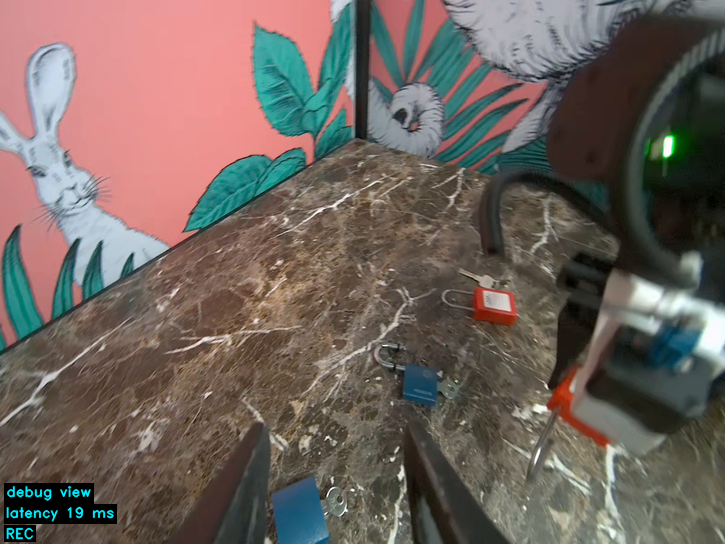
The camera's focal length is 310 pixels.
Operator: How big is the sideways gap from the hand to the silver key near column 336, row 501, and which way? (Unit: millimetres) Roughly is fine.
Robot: For the silver key near column 336, row 501: 5mm right.
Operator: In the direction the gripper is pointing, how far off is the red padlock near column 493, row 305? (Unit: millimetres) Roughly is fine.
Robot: The red padlock near column 493, row 305 is 257mm ahead.
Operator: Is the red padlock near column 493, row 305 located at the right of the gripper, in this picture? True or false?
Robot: True
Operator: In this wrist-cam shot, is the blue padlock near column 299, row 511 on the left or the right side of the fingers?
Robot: Looks like left.
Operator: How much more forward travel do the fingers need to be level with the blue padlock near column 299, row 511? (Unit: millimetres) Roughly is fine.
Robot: Around 77mm to go.
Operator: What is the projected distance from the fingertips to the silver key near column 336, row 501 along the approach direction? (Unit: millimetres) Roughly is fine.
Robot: 86mm in the pointing direction.
